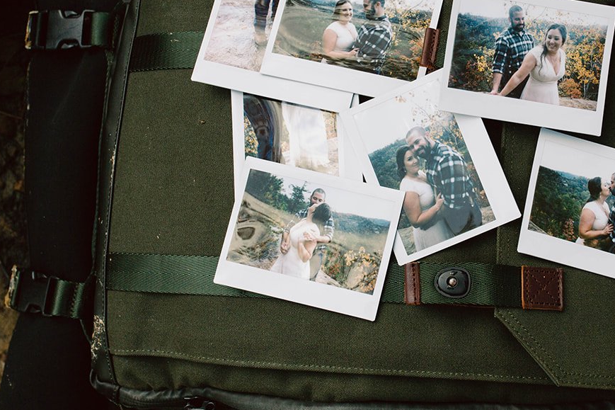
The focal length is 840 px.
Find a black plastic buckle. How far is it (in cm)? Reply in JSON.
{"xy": [60, 30], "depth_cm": 57.8}
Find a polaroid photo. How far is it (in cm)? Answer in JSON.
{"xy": [431, 167], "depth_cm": 53.9}
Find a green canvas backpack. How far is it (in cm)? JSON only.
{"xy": [420, 329], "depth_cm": 52.7}
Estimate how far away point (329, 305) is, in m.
0.527
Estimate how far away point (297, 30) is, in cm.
54.5
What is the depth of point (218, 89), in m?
0.542
